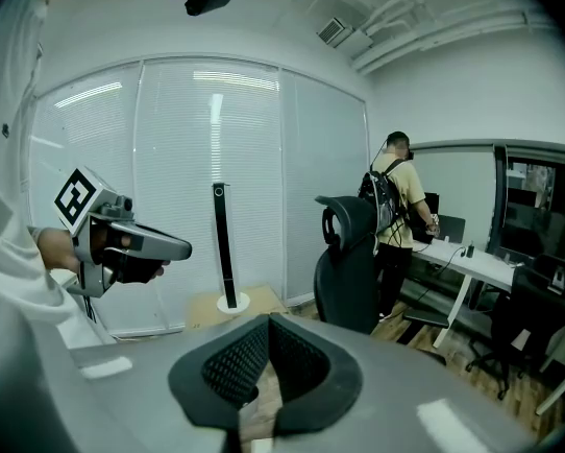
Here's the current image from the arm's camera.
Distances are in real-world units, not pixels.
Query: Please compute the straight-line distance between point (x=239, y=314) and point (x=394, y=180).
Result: 1431 mm.
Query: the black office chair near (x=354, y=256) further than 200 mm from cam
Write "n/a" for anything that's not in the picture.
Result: Yep.
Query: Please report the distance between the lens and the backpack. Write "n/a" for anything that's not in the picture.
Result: 1020 mm.
